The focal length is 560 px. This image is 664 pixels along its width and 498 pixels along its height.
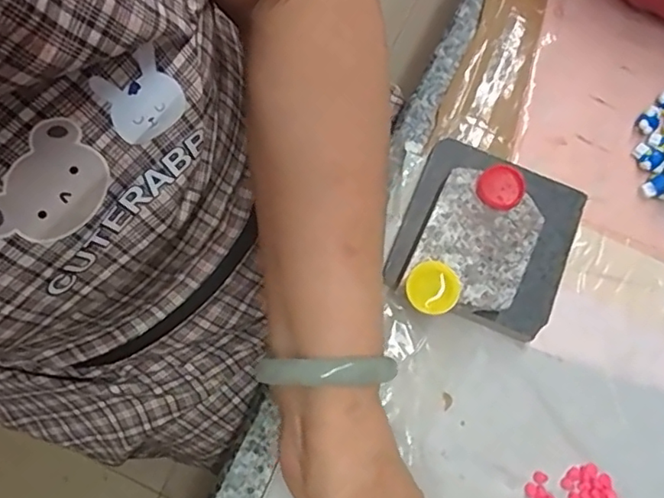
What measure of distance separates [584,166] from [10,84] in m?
0.336

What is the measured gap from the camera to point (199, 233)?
0.351 metres

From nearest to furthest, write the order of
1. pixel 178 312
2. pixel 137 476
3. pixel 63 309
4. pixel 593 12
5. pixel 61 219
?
pixel 61 219 < pixel 63 309 < pixel 178 312 < pixel 593 12 < pixel 137 476

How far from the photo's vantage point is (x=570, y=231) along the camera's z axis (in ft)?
1.128

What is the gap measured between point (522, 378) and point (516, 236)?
0.285ft

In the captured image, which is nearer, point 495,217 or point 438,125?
point 495,217

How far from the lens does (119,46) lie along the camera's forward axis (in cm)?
19.6

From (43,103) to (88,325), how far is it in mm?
173

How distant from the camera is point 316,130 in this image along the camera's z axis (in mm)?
261

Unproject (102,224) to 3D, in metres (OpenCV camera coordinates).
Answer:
(-0.101, -0.011, 0.247)

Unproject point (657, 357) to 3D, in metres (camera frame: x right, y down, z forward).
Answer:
(0.202, 0.067, 0.349)

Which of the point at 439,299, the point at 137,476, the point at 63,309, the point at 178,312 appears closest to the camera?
the point at 63,309

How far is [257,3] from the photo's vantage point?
0.878ft

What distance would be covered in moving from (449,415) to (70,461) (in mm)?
922

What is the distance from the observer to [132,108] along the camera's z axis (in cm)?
22.9

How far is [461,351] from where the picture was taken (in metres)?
0.337

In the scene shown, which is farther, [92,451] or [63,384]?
[92,451]

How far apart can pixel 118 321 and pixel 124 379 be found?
66 millimetres

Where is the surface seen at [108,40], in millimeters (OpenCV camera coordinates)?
(-75, -71, 190)

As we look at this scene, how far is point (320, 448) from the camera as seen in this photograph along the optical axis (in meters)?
0.244

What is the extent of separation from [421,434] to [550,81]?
254 mm

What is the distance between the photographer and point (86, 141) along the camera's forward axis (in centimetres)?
22.3
